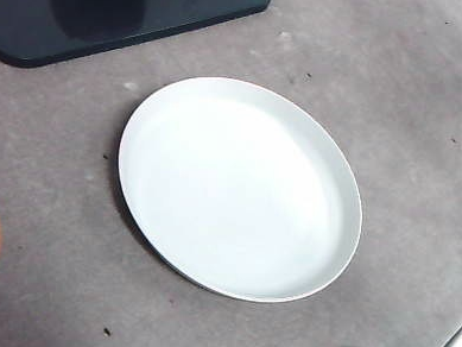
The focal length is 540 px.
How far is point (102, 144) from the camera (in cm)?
37.5
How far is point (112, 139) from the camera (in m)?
0.379
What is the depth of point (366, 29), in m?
0.576
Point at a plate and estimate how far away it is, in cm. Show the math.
Pixel: (241, 190)
Edge pixels: (148, 97), (331, 280)
Apparent size = sqrt((331 - 148)**2 + (280 - 97)**2) = 259 px
Real size ~ 18.7 cm
Depth = focal length * real size / apparent size = 540 * 18.7 / 259 = 39.0 cm
